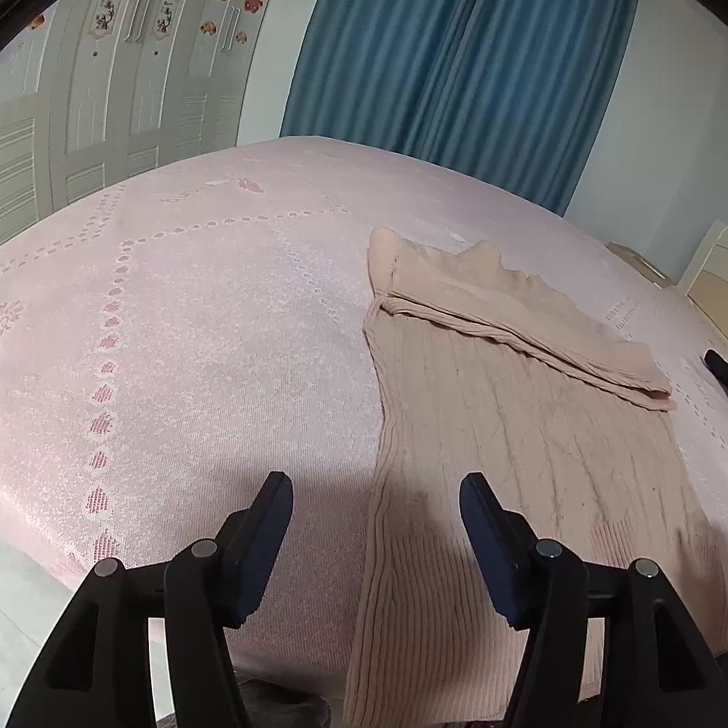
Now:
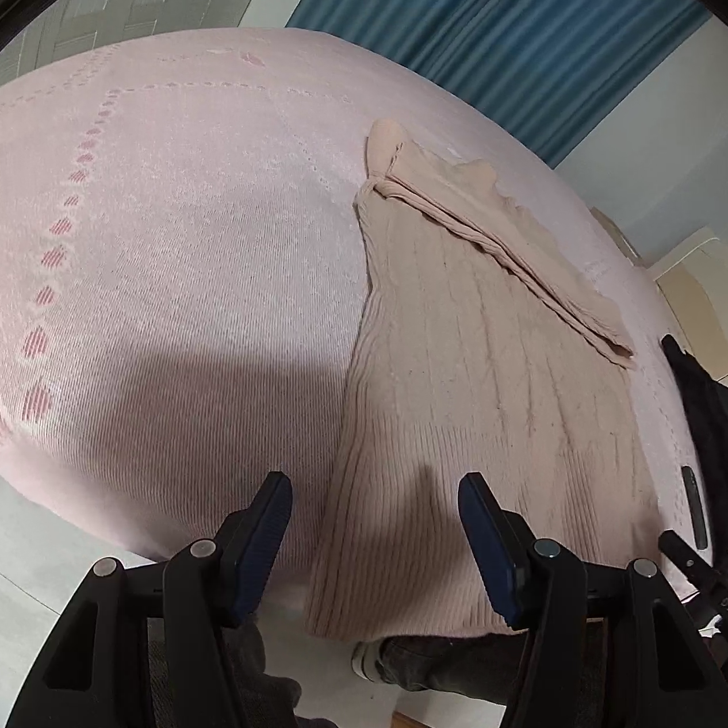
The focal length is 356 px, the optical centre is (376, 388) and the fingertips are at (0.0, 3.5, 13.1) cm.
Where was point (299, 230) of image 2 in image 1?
[313, 373]
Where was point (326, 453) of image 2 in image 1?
[353, 577]
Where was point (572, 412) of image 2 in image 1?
[605, 483]
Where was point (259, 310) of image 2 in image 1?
[283, 461]
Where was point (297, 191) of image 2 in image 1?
[307, 330]
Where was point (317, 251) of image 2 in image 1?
[331, 391]
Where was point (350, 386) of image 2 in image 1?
[370, 517]
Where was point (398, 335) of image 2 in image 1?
[412, 461]
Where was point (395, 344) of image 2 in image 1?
[410, 471]
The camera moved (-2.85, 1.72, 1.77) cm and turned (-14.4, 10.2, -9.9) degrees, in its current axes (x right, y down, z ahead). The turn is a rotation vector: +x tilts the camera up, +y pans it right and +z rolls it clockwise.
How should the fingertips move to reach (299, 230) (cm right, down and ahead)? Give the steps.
In image 1: (313, 373)
Lens distortion: too large to triangulate
Depth ~ 19.3 cm
Right of the camera ~ -4.5 cm
Down from the camera ~ -9.4 cm
Offset = (right, down, depth) - fingertips = (-4.5, -9.4, 19.3) - (0.0, 3.5, 13.1) = (-4.5, -12.9, 6.2) cm
Would the fingertips close on that exact spot? no
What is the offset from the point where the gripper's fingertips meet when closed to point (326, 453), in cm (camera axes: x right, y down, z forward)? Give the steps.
In image 1: (353, 577)
Lens distortion: too large to triangulate
Depth ~ 13.7 cm
Right of the camera = (x - centre x) * depth / focal length = (326 - 376) * 13.7 / 356 = -1.9 cm
Down from the camera = (y - centre y) * depth / focal length = (453 - 388) * 13.7 / 356 = 2.5 cm
Offset = (right, down, depth) - fingertips = (-1.9, 2.5, 13.7) - (0.0, 3.5, 13.1) = (-1.9, -1.0, 0.6) cm
Would the fingertips close on that exact spot? maybe
